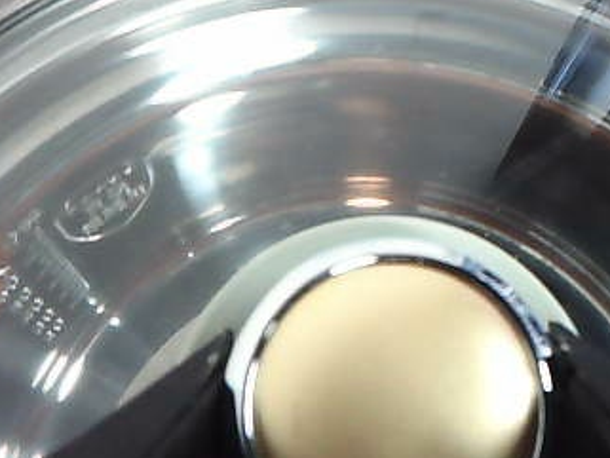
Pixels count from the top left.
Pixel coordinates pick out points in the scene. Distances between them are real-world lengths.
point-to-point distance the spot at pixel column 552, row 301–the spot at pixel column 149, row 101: 10.1 centimetres.
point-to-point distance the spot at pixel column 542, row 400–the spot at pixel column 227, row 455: 4.1 centimetres.
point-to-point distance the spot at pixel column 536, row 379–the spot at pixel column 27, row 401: 11.6 centimetres.
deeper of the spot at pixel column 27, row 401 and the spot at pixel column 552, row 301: The spot at pixel column 27, row 401.
